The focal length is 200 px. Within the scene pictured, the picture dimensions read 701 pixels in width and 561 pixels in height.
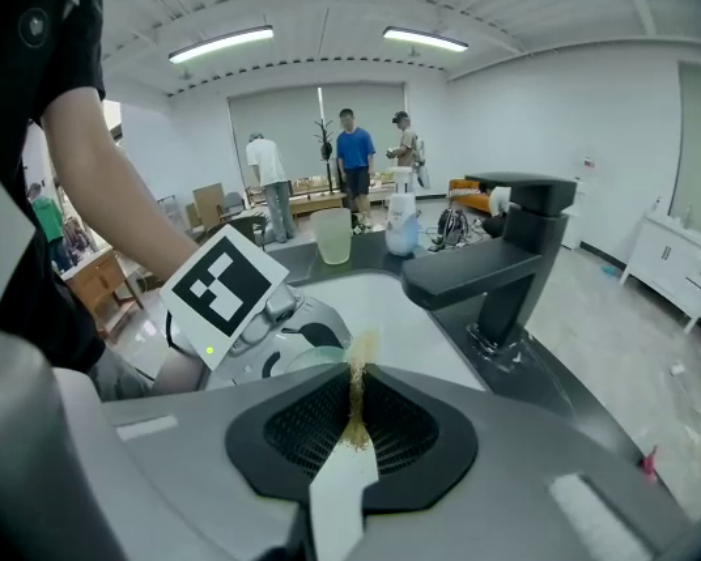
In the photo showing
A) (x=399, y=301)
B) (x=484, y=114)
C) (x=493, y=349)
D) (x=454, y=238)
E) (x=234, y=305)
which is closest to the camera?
(x=234, y=305)

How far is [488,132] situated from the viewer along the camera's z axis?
2.516m

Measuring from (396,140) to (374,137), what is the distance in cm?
48.8

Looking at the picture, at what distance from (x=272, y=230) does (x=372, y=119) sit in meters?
2.972

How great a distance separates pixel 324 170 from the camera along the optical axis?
359.6 cm

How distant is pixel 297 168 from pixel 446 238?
312.6 cm

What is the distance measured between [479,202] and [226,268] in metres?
3.817

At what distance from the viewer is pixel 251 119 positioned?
112.17 inches

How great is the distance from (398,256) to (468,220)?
9.958 feet

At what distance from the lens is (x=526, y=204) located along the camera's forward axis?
0.113 metres

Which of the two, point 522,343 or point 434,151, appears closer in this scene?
point 522,343

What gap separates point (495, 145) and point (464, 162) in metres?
0.820

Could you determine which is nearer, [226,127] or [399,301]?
[399,301]

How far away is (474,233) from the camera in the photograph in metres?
2.250

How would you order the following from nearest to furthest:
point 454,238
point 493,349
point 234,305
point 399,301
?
point 234,305, point 493,349, point 399,301, point 454,238

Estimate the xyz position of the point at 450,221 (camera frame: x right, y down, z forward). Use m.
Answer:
(1.064, -0.621, 1.899)

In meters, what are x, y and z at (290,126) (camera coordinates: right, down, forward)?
(-1.169, -2.903, 3.068)

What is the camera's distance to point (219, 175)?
3.169 metres

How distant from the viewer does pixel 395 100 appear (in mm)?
3039

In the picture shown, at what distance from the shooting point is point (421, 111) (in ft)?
10.178

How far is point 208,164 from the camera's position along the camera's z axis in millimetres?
3005

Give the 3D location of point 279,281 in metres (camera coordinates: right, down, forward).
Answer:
(-0.054, 0.001, 0.146)

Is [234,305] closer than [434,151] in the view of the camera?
Yes
